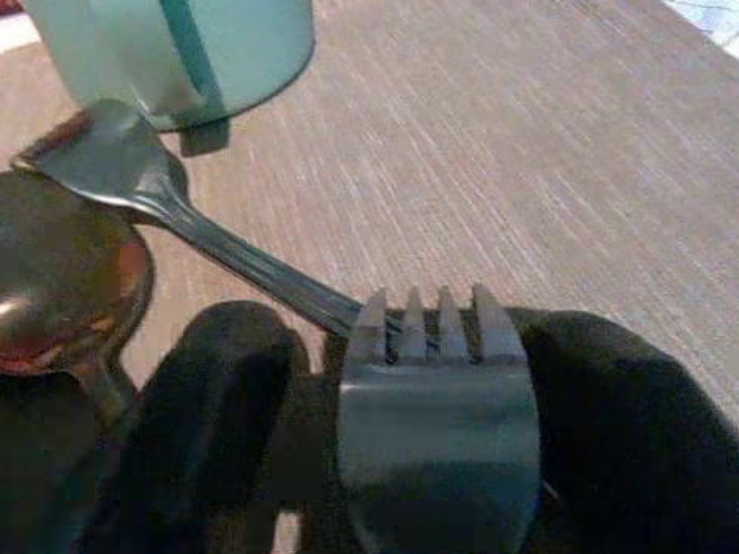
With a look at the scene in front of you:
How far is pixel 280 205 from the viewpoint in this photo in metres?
0.149

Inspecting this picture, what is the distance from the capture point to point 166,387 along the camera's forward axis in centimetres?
8.0

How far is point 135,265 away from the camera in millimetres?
131

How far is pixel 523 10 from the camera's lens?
19.5 cm

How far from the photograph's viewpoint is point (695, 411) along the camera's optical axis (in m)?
0.072

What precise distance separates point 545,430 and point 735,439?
3.2 centimetres

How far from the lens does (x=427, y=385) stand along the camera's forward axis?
0.091m

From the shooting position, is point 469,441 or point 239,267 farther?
point 239,267

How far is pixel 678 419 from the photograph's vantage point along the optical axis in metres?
0.071

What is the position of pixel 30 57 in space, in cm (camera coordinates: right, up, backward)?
(-11.5, 7.5, -21.4)

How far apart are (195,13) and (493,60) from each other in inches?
3.20

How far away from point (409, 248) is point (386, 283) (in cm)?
1.0

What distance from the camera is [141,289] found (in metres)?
0.130

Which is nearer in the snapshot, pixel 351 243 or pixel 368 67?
pixel 351 243

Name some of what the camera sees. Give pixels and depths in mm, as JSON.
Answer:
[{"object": "steel fork", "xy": [439, 430], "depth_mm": 85}, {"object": "spoon", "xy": [45, 275], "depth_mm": 123}]

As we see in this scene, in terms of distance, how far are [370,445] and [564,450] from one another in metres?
0.028

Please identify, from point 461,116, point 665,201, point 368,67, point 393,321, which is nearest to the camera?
point 393,321

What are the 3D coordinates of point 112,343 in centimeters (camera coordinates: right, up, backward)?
(-5.0, -1.3, -12.3)
